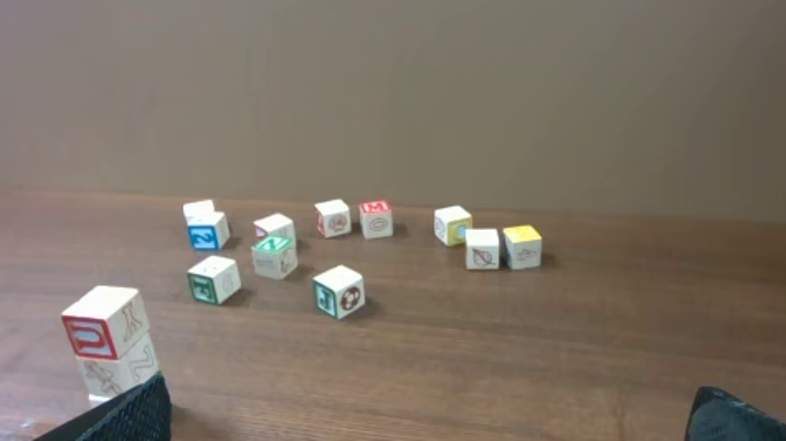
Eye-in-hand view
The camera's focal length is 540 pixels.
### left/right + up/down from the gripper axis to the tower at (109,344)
0.183 m left / 0.122 m down

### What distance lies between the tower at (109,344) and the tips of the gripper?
0.279 m

